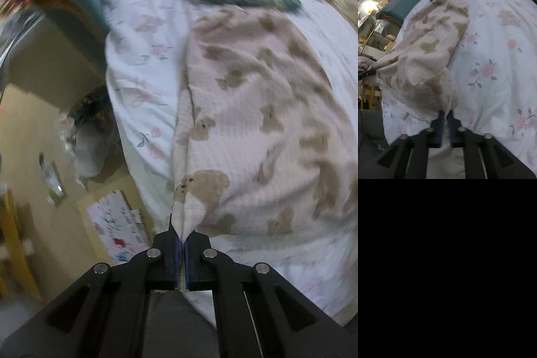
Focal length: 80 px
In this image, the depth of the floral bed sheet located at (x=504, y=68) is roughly 10.0cm.
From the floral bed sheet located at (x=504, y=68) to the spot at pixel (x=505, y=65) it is 0.6cm.
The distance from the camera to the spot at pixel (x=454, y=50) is 14.6cm.
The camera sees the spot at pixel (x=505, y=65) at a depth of 9.9cm.
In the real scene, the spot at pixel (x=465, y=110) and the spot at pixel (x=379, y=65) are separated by 28.3cm, point to point.
